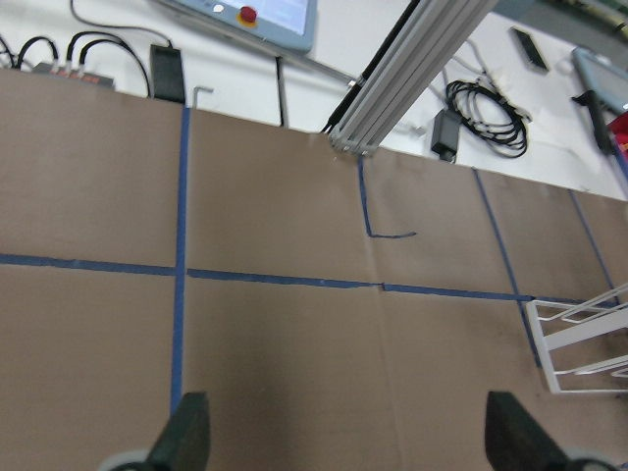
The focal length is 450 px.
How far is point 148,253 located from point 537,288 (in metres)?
0.524

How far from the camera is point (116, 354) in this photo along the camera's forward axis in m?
0.422

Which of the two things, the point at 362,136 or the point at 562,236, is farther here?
the point at 562,236

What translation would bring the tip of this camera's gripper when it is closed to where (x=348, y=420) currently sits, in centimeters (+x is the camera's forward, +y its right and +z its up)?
(31.7, 2.1, -13.7)

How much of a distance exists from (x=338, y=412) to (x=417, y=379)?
10.6cm

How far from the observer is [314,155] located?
0.581 m

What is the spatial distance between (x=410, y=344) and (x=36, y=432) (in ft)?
1.244

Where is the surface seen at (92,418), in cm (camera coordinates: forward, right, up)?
(39.7, -19.8, -16.1)

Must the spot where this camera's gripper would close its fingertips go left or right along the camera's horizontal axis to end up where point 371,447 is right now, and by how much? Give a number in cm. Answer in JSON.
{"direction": "right", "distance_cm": 4.4}

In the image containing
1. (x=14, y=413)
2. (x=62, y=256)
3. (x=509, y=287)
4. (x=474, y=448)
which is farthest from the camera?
(x=509, y=287)

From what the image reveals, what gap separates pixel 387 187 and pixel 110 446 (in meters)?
0.428

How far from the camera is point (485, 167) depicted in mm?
717

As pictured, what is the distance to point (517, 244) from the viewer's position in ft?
2.192

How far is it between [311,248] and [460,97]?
46.3 cm

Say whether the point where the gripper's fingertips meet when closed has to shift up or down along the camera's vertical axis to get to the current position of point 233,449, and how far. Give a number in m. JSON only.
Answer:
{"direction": "down", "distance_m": 0.146}

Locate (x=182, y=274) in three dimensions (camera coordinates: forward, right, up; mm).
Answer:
(459, -138, -40)

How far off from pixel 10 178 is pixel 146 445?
28.8 centimetres

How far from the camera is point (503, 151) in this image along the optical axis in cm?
75.5

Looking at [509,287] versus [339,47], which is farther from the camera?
[339,47]

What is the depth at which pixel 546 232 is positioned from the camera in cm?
70.2

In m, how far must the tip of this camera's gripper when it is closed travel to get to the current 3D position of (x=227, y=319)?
0.327

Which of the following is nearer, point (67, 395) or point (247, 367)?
point (67, 395)

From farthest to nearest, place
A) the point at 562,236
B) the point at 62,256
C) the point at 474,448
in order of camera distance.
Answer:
the point at 562,236, the point at 474,448, the point at 62,256

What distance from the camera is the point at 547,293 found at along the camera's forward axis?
0.654 metres

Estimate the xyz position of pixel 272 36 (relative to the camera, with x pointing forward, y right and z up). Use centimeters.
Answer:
(68.8, -6.9, 30.1)

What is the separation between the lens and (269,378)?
465 millimetres

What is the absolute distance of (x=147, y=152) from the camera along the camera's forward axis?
19.71 inches
